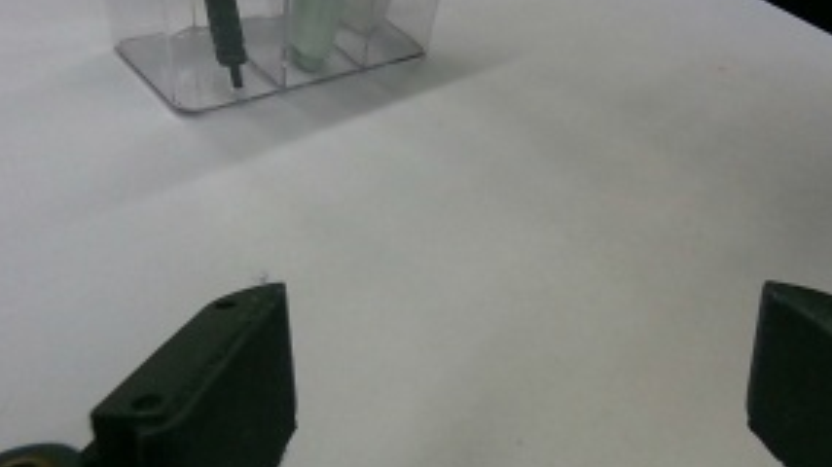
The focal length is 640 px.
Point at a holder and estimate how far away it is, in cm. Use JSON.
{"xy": [182, 68], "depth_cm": 22.0}
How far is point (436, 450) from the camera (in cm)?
16.6
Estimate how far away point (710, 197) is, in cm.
28.2
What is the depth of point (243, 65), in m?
0.235
